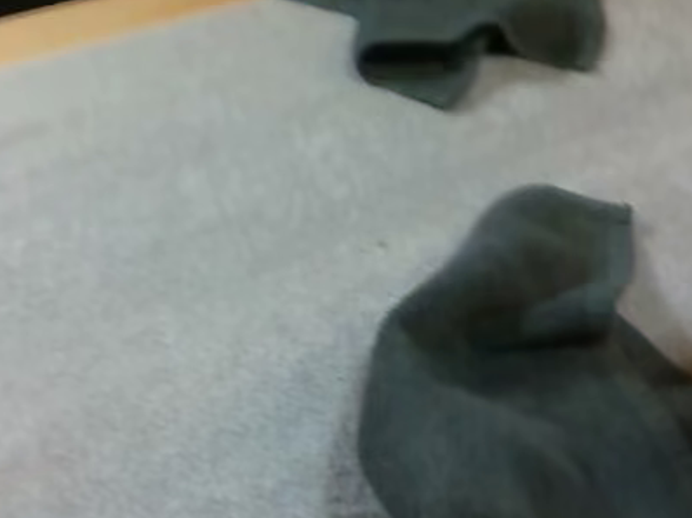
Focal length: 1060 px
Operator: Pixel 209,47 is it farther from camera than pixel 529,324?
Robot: Yes.
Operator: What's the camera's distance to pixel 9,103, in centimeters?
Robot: About 57.6 cm.
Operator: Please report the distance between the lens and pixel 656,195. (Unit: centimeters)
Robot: About 56.0 cm.
